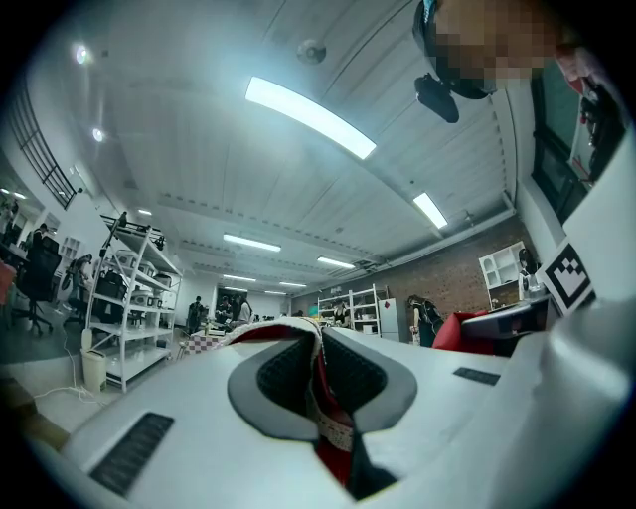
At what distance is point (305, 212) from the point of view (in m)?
2.681

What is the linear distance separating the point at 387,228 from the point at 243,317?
340.2 centimetres

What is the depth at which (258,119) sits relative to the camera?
1082 mm

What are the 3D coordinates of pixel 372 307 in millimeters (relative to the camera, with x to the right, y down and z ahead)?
(1688, 1677, 4211)

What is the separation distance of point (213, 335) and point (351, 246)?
11.747ft

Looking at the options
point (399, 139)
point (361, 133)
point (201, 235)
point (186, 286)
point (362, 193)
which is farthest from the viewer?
point (186, 286)

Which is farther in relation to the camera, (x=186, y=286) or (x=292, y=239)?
(x=186, y=286)

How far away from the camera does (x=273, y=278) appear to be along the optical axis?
17.706ft

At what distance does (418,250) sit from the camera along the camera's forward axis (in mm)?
3810

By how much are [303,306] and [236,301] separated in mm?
3850

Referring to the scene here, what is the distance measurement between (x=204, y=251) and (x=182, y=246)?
0.649 metres

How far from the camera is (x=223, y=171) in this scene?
1.763 m

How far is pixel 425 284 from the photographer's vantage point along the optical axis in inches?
131.98

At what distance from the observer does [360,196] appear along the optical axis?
2.326 meters

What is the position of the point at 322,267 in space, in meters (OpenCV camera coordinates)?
(0.224, 0.566, 5.374)

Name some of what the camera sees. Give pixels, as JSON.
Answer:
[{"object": "pale patterned hem", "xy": [333, 426]}]

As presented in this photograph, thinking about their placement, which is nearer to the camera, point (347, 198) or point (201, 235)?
point (347, 198)

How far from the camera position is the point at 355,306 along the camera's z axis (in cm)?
452.7
